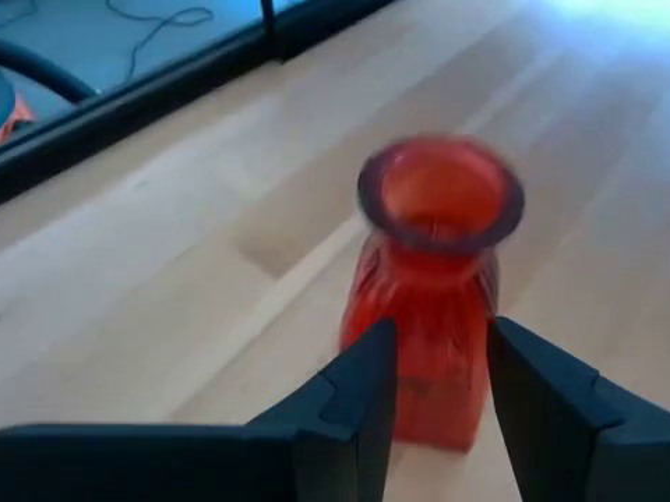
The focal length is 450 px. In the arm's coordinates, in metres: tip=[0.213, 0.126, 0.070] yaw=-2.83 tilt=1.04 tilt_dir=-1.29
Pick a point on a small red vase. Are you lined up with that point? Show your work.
Small red vase: pixel (437, 209)
Spot straight below the gripper: (433, 367)
Error right in the image ≈ 0.000 m
Error up in the image ≈ 0.028 m
Image right, in the arm's axes = (cos(yaw), sin(yaw)) = (cos(-2.83), sin(-2.83)) = (-0.952, -0.307)
Image up, in the arm's axes = (-sin(yaw), cos(yaw)) = (0.307, -0.952)
Move = error right * image right + error up * image up = 0.000 * (-0.952, -0.307) + 0.028 * (0.307, -0.952) = (0.009, -0.027) m
New position = tip + move = (0.213, 0.126) + (0.009, -0.027) = (0.222, 0.099) m
Length of the move = sqrt(0.009^2 + (-0.027)^2) = 0.028 m
Lined up (within 0.02 m)? 0.028 >= 0.02, so no
